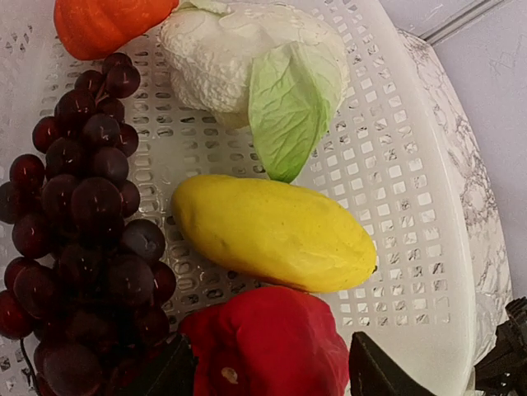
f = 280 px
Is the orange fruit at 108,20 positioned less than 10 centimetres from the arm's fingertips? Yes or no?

No.

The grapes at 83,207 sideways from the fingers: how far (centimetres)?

Left: 6.9 centimetres.

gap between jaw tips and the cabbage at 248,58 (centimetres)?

12.2 centimetres.

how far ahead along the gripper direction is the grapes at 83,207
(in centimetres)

1.6 centimetres.

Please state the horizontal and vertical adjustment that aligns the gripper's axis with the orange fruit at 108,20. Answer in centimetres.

Left: 8.4 centimetres; up: 12.9 centimetres.

